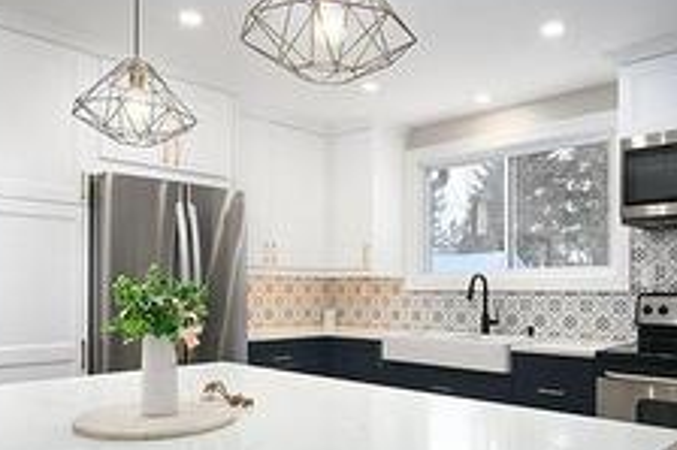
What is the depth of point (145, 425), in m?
1.42
